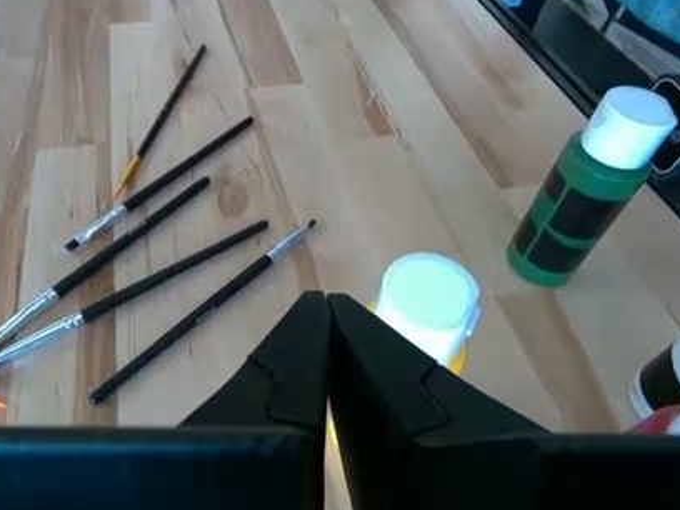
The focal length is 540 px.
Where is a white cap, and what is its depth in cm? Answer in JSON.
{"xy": [630, 127], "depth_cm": 20.3}
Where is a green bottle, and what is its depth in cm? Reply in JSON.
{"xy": [600, 170], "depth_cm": 21.7}
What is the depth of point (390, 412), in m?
0.06
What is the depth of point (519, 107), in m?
0.37
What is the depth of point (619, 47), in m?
2.00
